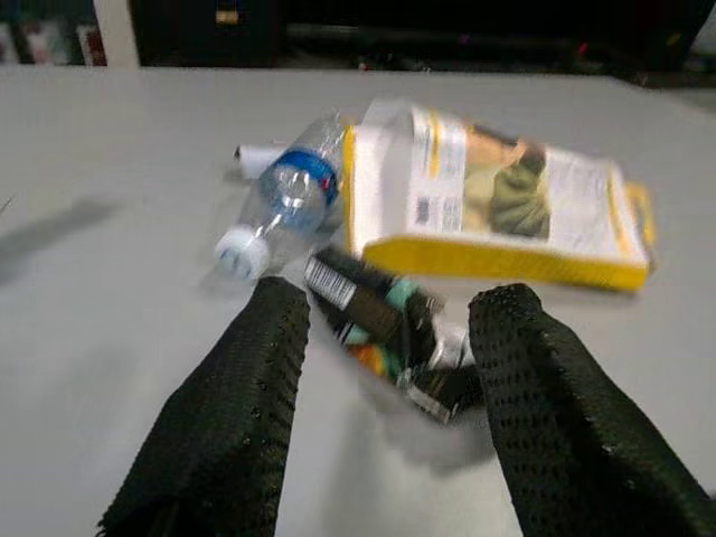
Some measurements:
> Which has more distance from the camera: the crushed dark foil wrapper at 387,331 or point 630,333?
Point 630,333.
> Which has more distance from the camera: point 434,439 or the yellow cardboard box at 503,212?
The yellow cardboard box at 503,212.
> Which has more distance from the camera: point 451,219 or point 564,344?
Point 451,219.
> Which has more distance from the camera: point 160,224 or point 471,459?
Point 160,224.
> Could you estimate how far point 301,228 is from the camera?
Around 275 millimetres.
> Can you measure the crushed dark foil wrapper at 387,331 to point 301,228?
Around 100 millimetres.
